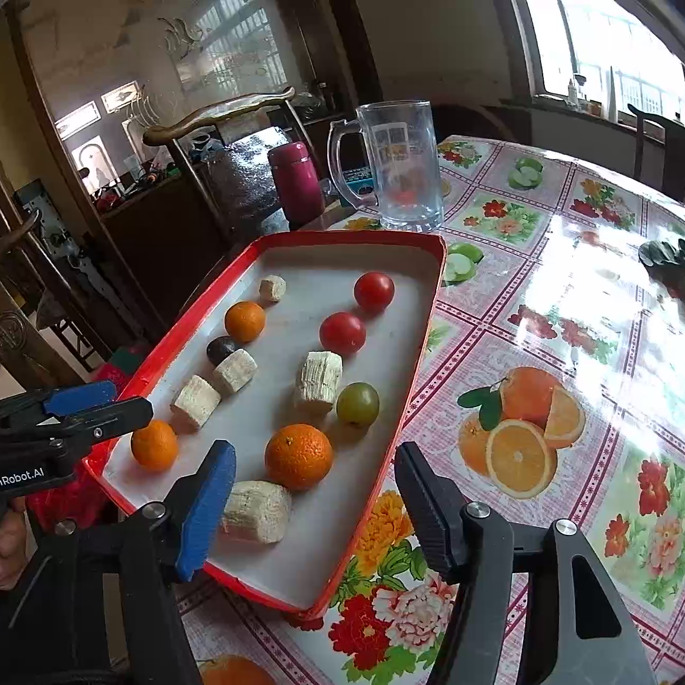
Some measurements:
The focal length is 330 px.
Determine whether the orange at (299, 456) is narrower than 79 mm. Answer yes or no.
Yes

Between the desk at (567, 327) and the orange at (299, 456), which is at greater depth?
My answer is the desk.

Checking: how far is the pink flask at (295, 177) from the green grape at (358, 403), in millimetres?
Best guess: 416 mm.

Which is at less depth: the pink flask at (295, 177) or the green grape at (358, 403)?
The green grape is nearer the lens.

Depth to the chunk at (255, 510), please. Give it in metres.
It's roughly 0.141 m from the lens.

